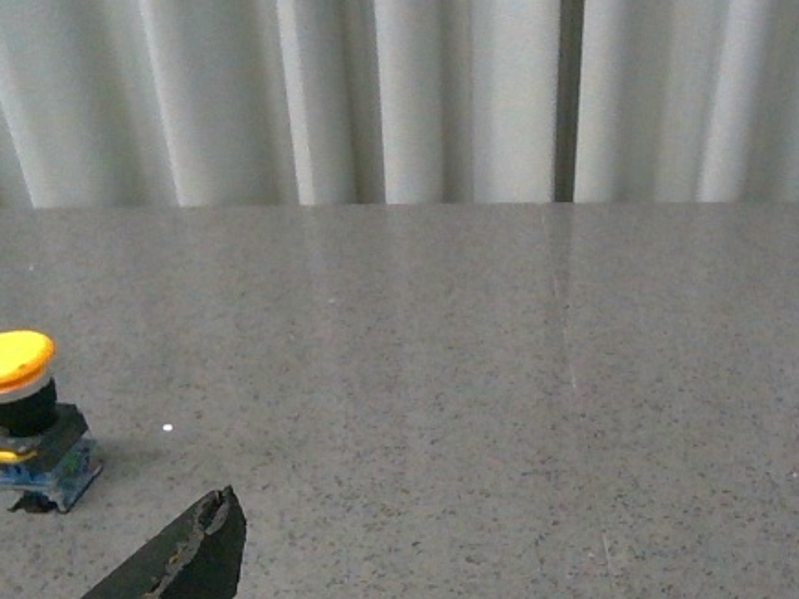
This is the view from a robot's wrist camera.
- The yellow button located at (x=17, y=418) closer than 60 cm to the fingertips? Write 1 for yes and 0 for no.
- 1
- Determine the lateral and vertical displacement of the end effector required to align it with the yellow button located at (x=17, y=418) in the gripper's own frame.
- left 19.4 cm, down 11.2 cm
